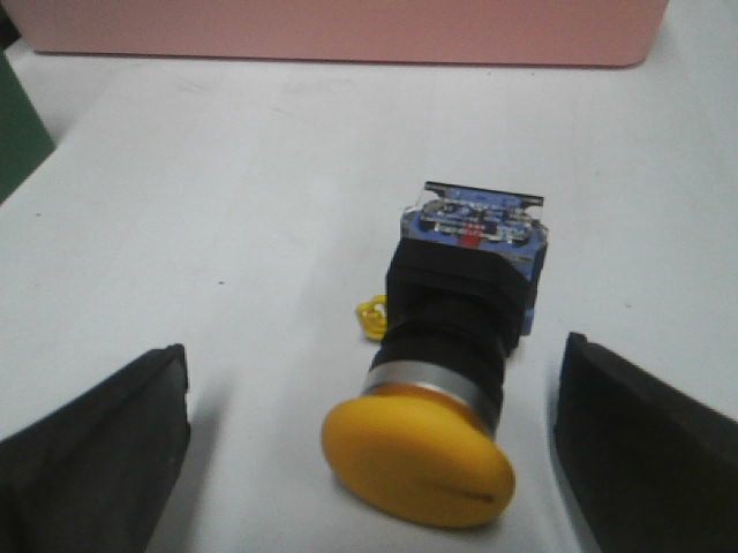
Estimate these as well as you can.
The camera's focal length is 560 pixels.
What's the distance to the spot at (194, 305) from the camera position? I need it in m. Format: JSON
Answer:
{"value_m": 0.169}
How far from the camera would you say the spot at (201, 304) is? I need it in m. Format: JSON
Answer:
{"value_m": 0.170}
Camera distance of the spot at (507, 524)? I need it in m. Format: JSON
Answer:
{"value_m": 0.122}
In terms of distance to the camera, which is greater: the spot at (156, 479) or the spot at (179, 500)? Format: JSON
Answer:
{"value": "spot at (179, 500)"}
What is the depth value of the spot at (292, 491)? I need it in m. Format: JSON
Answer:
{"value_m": 0.129}
